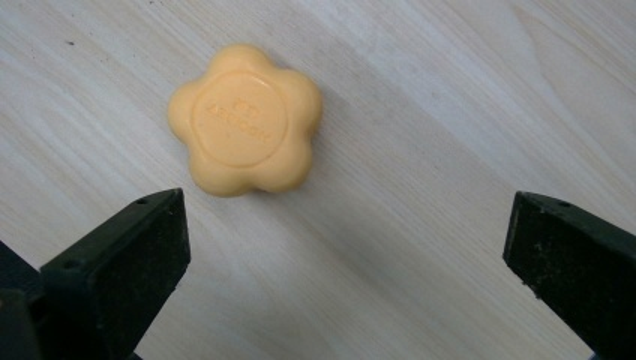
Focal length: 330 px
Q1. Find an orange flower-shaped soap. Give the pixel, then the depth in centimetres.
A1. [245, 119], 12.9 cm

